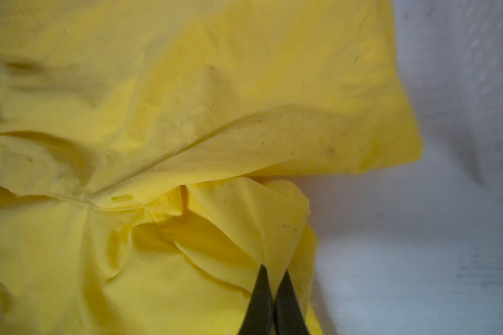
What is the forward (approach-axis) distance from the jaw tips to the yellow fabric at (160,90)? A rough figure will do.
5 inches more.
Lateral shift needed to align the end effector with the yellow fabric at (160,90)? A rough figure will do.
4 inches to the left to line up with the yellow fabric at (160,90).
